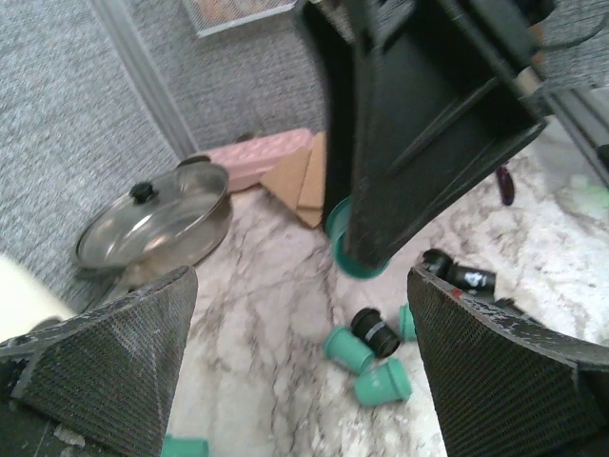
Pixel x=500, y=171 sits 520 mm from the camera.
The depth at pixel x=496, y=72 is 127 mm.
Along the camera's viewing axis, pixel x=510, y=434 is 74 mm out.
From the look of it, pixel x=186, y=78 is 790 mm from the camera.
The depth at pixel x=383, y=295 is 414 mm.
